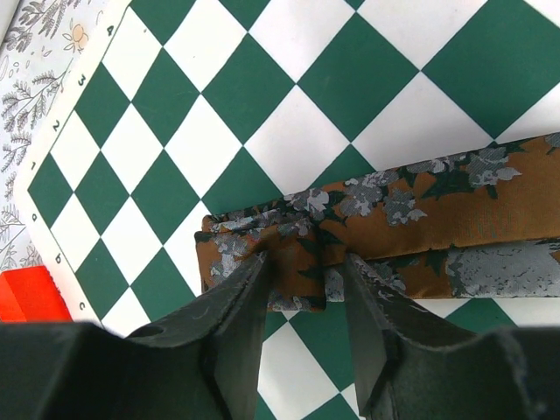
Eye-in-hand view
If you measured from the camera, how much farther would pixel x=386, y=234 be than pixel x=533, y=140?
2.3 centimetres
Depth reading at pixel x=236, y=71?
1) 17.9 centimetres
2) 10.7 centimetres
3) 3.9 centimetres
4) 6.4 centimetres
1
Farther one, pixel x=432, y=218 or pixel x=1, y=75?
1) pixel x=1, y=75
2) pixel x=432, y=218
1
Give me the depth of pixel x=388, y=30.
1) 14.2 centimetres
2) 31.2 centimetres
1
Tell me how far into the scene pixel x=382, y=374 sits, measured from the camera.
1) 3.3 centimetres
2) 7.0 centimetres
2
